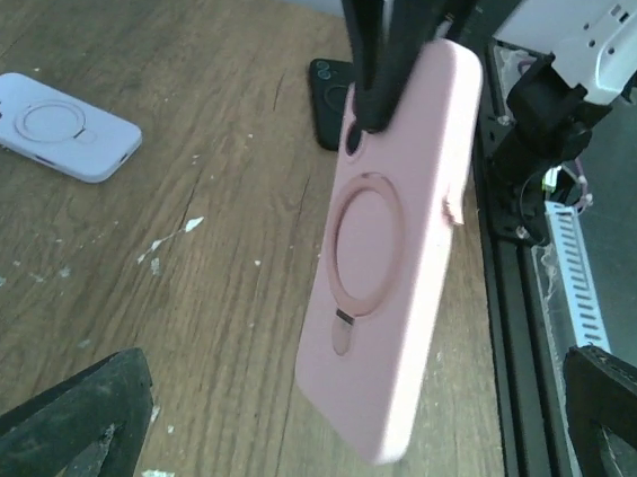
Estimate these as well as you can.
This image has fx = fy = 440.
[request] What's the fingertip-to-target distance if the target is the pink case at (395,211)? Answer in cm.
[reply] 7.0 centimeters.
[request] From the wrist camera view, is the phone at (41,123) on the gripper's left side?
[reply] Yes
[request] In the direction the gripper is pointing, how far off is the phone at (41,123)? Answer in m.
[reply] 0.336 meters.
